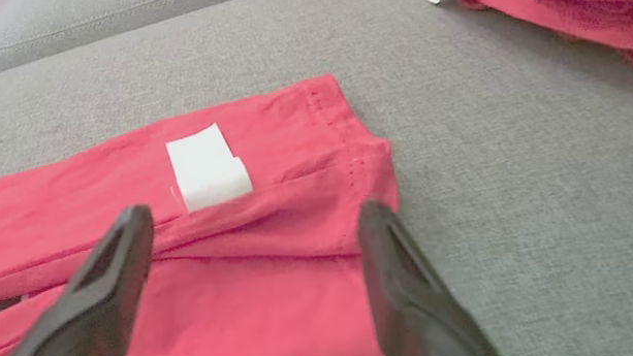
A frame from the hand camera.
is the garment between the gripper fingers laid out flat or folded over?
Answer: It's folded over on itself, with some wrinkles.
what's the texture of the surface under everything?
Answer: It's a woven fabric with a fine, speckled grey texture.
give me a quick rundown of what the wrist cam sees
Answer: A pinkish-red garment with a white tag lies on a grey fabric surface that looks like a couch. Two dark gripper fingers reach in from the bottom of the frame. Another piece of red fabric is partly visible at the top right.
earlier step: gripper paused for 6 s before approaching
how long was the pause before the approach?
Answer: The gripper paused for 6 s.
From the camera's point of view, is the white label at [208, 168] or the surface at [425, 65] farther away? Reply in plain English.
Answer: Seen from the camera, of the surface at [425, 65] and the white label at [208, 168] the further one is the surface at [425, 65].
